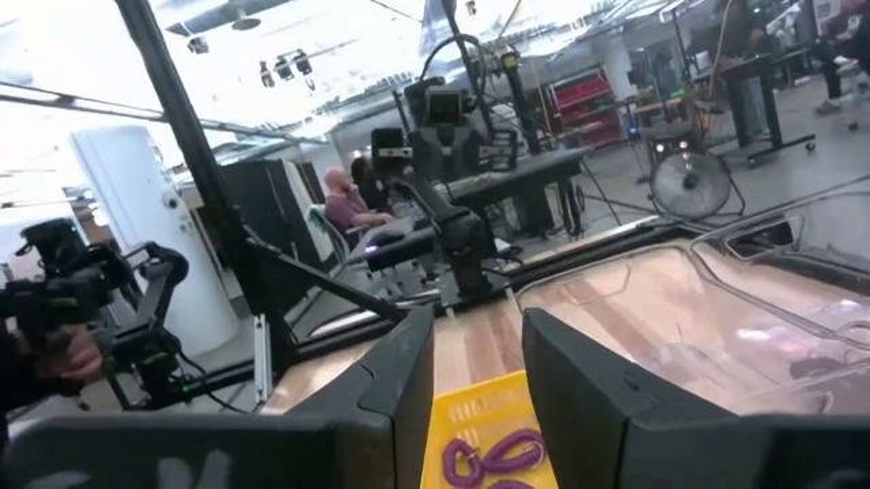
Prompt: You're trying to reach the yellow tray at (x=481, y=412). Move left or right?
Response: Right

Prompt: Say how far the tool tip is from the purple coil at (x=457, y=447). No need to be exact. Write numbers in words.
Response: Thirty-two centimetres

Prompt: How far forward of the tool tip is the yellow tray, along the tool axis? No need to be exact. Write numbers in words.
Response: Twenty-three centimetres

